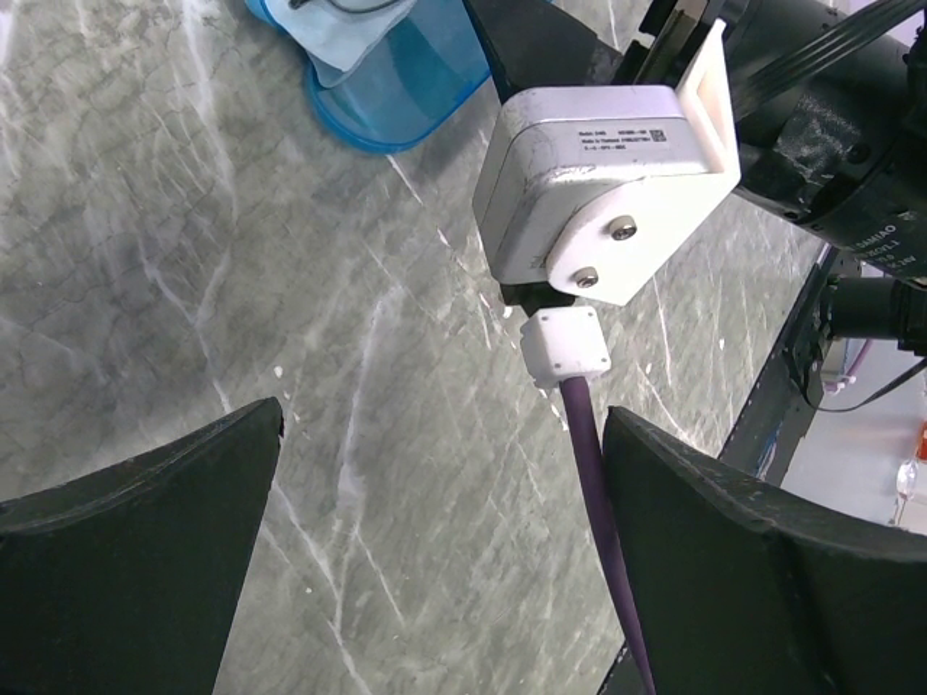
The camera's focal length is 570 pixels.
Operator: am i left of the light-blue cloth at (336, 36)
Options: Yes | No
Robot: No
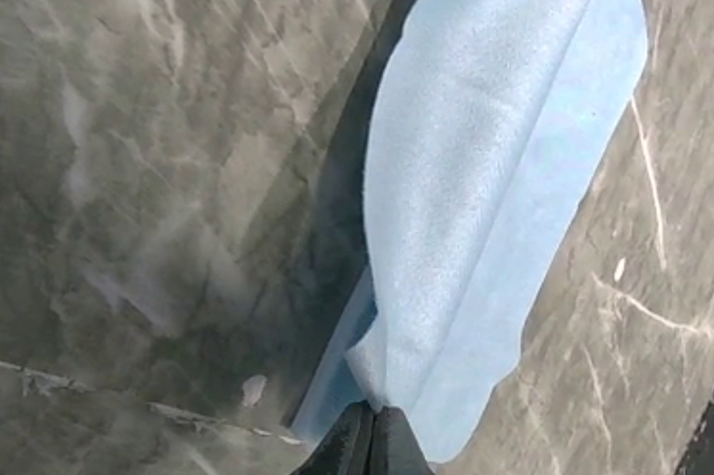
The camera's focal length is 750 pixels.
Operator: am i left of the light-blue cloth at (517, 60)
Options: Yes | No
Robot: Yes
